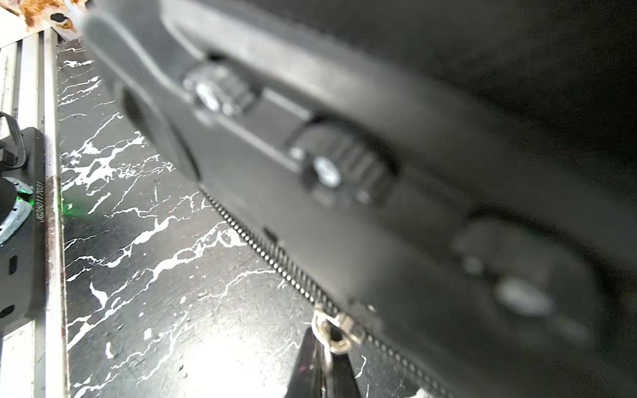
i need the depth for the point at (357, 333)
I need it in cm. Roughly is fine.
9

The point at (66, 178) or the point at (105, 276), which one's closer?
point at (105, 276)

From the camera, how far is the point at (61, 378), in cm? Roughly is fine.
19

The point at (366, 393) closer than the point at (61, 337)? (yes/no)
Yes.

Quick one: depth of the point at (5, 283), in cm? Roughly is fine.
21

